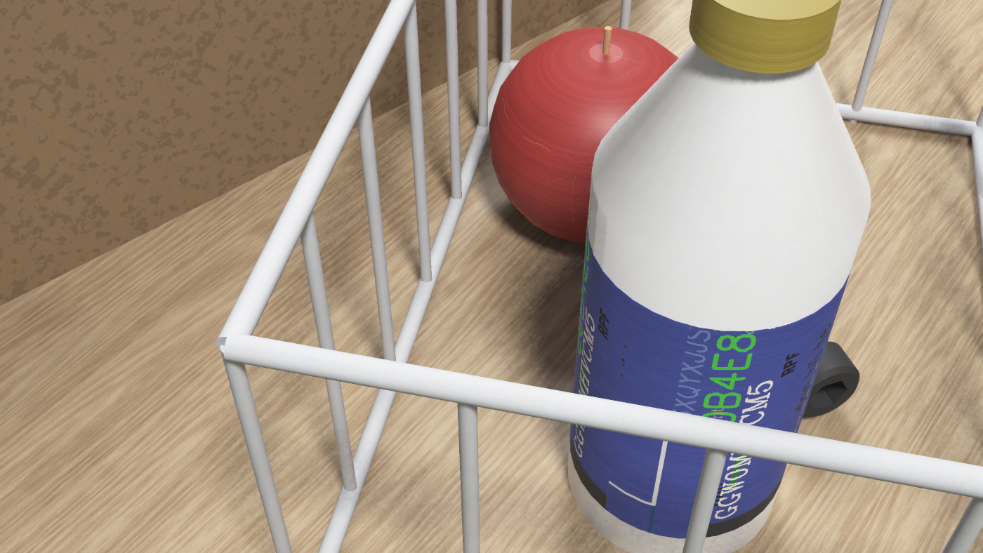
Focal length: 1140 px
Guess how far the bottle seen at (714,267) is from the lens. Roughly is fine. Its depth is about 25 cm.
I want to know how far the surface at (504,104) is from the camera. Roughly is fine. About 41 cm.
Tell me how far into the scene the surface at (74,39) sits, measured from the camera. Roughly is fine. The depth is 37 cm.
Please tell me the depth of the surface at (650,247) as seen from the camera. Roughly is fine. About 26 cm from the camera.
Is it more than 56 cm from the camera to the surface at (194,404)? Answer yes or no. no
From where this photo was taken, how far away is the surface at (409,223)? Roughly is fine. It's about 45 cm away.
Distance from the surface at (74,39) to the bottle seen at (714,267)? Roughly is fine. Around 24 cm, point to point.
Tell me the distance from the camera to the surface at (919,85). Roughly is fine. 51 cm or so.
